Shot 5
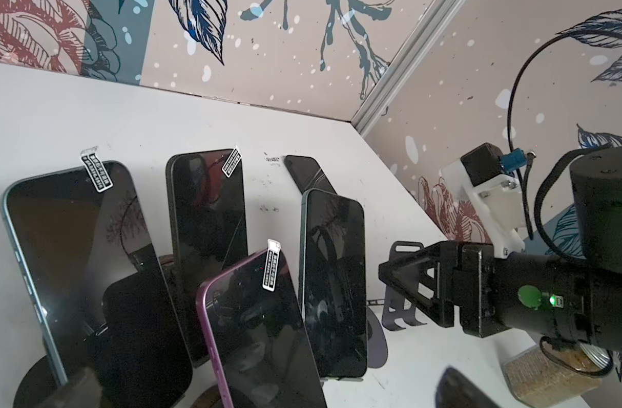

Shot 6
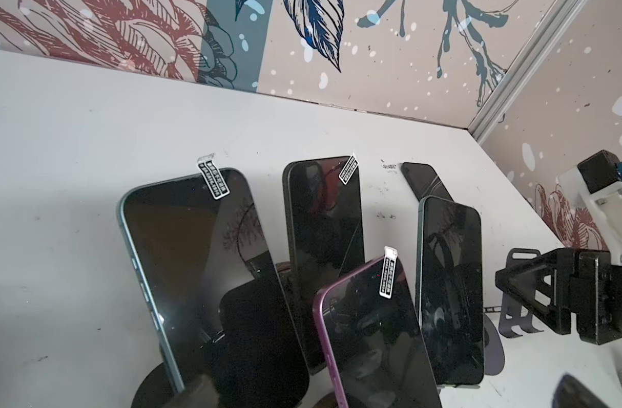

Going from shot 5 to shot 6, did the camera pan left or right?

left

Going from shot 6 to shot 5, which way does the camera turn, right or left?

right

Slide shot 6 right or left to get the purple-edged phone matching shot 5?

left

